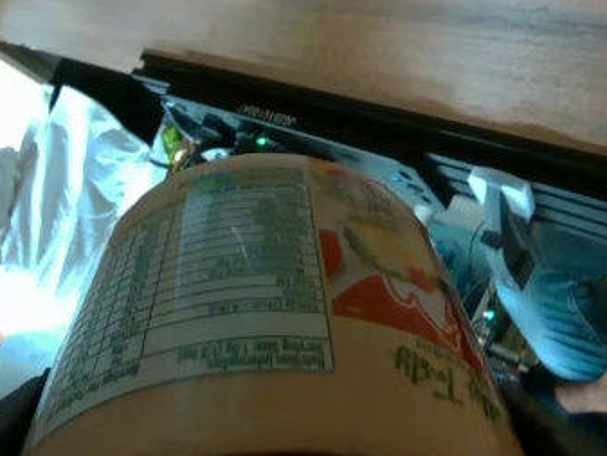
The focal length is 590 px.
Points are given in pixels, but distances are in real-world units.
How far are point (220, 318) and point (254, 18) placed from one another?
0.751 ft

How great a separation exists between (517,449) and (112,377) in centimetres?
5.0

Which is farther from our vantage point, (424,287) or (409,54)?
(409,54)

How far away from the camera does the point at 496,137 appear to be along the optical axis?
0.269m

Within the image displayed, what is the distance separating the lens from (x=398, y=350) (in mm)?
72

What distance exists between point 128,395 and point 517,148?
233 mm

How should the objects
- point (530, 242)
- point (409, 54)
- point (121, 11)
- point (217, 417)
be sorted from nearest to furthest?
point (217, 417)
point (409, 54)
point (530, 242)
point (121, 11)

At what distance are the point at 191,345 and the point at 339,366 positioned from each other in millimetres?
18

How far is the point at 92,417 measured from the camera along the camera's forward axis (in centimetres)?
6.7

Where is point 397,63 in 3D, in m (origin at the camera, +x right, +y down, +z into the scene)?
(0.040, -0.070, 0.249)

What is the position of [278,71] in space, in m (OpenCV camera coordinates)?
(-0.015, -0.090, 0.329)

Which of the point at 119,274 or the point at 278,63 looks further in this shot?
the point at 278,63

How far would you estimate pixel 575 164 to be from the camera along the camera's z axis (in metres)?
0.248

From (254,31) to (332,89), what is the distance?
55mm

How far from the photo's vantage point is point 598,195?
0.243 meters

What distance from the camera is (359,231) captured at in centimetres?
8.7

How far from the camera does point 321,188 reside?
9.4cm

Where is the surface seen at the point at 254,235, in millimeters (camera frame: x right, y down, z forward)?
(-7, 1, 83)

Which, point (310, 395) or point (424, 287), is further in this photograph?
point (424, 287)

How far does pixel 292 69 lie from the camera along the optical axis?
31.5cm

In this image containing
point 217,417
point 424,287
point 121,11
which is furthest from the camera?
point 121,11

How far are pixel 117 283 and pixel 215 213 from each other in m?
0.018

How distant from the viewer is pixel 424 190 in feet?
1.014
